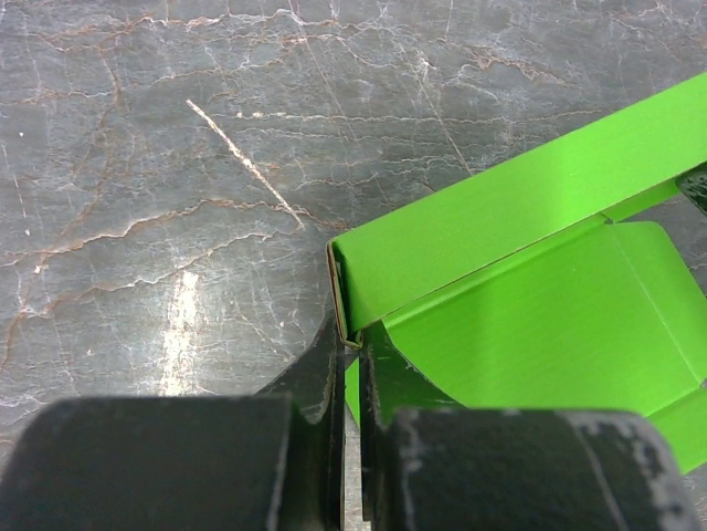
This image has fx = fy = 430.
What's the depth of the spot at (x=404, y=148) in this frame in centimeters? Number only.
19.0
What's the depth of the spot at (x=605, y=344) in this frame in centimeters? Number only.
18.9
What's the depth of the spot at (x=135, y=186) in this frame in centimeters? Number only.
17.1
What's the depth of the spot at (x=425, y=71) in this frame in centimeters? Number only.
19.3
What's the depth of the spot at (x=224, y=152) in this frame in centimeters? Number only.
17.7
What's the depth of the spot at (x=244, y=306) in this frame in centimeters? Number only.
17.7
Judging from the image, how far is the spot at (x=224, y=152) from the spot at (x=55, y=124) in centimeters? Number only.
6.4
Camera distance of the spot at (x=55, y=124) in centimeters? Number only.
16.6
